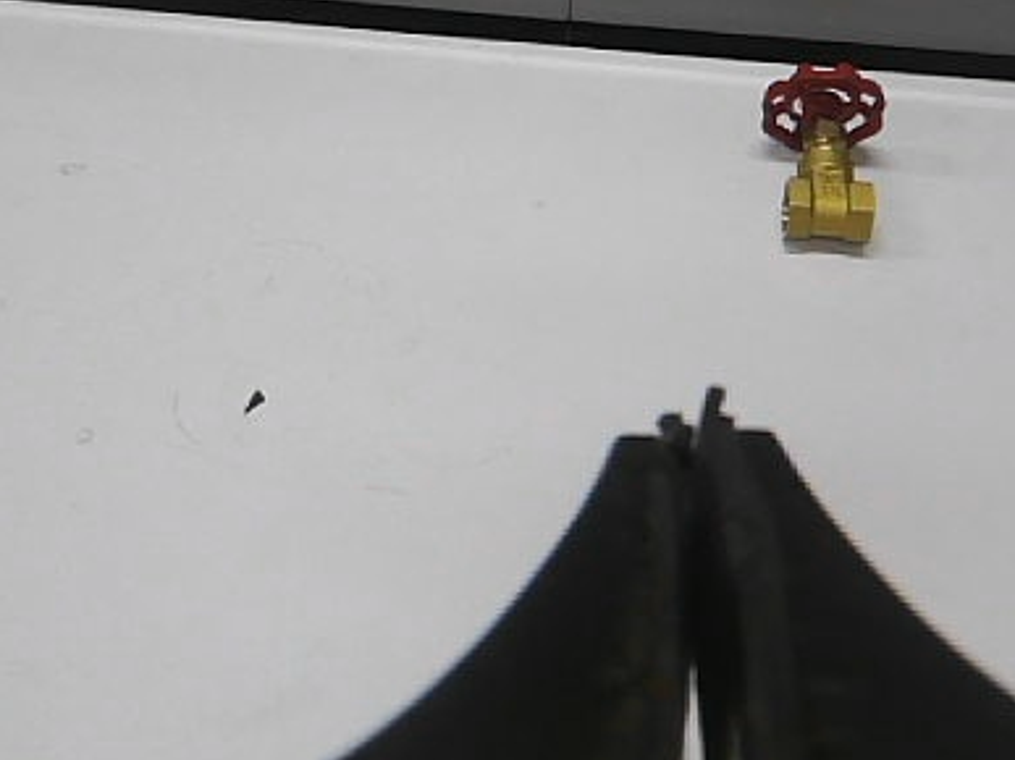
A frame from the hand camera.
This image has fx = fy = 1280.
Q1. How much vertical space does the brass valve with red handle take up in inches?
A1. It's 1.5 in tall.

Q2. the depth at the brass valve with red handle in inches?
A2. That's 21.0 in.

